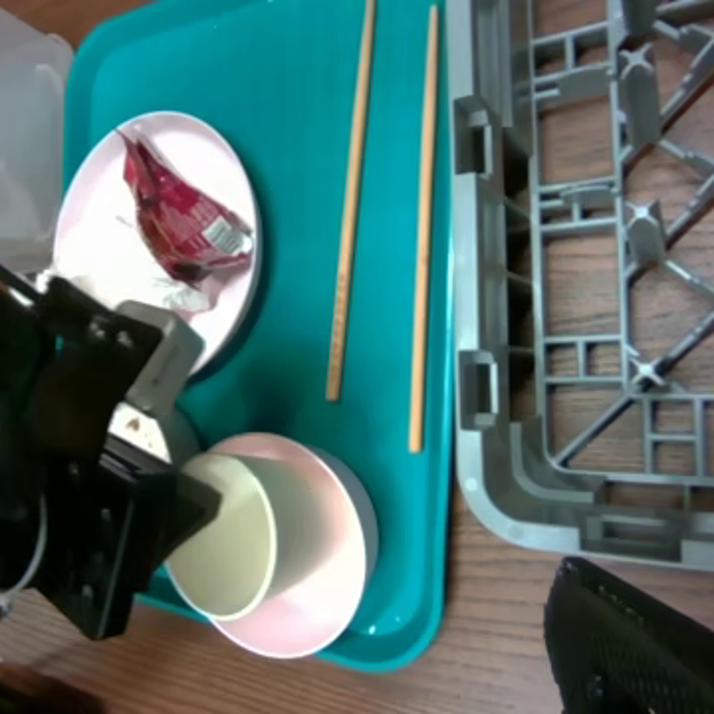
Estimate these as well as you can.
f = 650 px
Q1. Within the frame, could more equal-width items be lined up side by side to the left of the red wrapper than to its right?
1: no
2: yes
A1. 1

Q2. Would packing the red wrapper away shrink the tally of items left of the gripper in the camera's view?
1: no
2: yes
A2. 2

